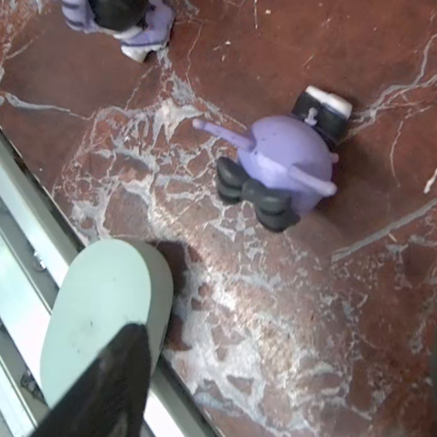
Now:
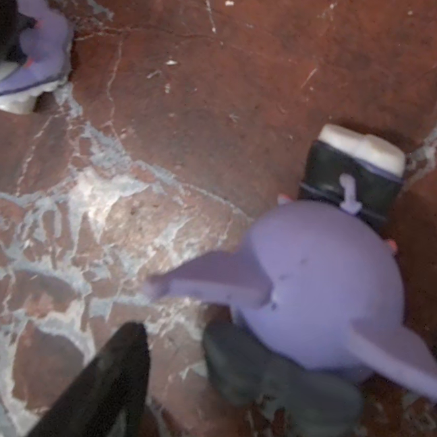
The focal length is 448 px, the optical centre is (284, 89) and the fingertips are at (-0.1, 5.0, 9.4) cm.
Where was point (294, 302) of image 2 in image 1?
[266, 150]
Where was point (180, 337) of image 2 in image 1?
[206, 203]
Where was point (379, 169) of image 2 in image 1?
[334, 110]
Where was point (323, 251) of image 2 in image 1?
[286, 131]
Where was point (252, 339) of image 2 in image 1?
[241, 169]
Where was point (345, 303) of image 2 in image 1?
[292, 155]
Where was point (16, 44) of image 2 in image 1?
[144, 17]
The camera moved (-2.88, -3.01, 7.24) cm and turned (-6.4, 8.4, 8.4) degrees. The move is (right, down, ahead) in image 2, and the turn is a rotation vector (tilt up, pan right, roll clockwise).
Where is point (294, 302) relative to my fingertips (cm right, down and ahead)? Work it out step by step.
In image 1: (266, 150)
Lens distortion: small
Corrected for the turn = (266, 150) rotated by (6.4, -8.4, -8.4) degrees = (206, 107)
Disparity in y = 107 − 302 = -195 px
Pixels from centre = 107 − 89 = 18 px
Depth = (focal length × move down − pixels from centre × move ahead) ÷ disparity = (448 × (-3.01) − 18 × 7.24) ÷ (-195) = (-1348.48 − 130.32) ÷ (-195) = -1478.8 ÷ (-195) = 7.6 cm
Right of the camera ≈ 0.2 cm
Down from the camera ≈ 3.4 cm
From the fingertips = (right, down, depth) − fingertips = (0.2, 3.4, 7.6) − (-0.1, 5.0, 9.4) = (0.3, -1.6, -1.8) cm
Between the fingers? no
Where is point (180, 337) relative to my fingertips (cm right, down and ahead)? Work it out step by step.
In image 1: (206, 203)
Lens distortion: small
Corrected for the turn = (206, 203) rotated by (6.4, -8.4, -8.4) degrees = (153, 169)
Disparity in y = 169 − 337 = -168 px
Pixels from centre = 169 − 89 = 80 px
Depth = (focal length × move down − pixels from centre × move ahead) ÷ disparity = (448 × (-3.01) − 80 × 7.24) ÷ (-168) = (-1348.48 − 579.2) ÷ (-168) = -1927.68 ÷ (-168) = 11.5 cm
Right of the camera ≈ -2.7 cm
Down from the camera ≈ 5.9 cm
From the fingertips = (right, down, depth) − fingertips = (-2.7, 5.9, 11.5) − (-0.1, 5.0, 9.4) = (-2.6, 0.9, 2.1) cm
Between the fingers? maybe
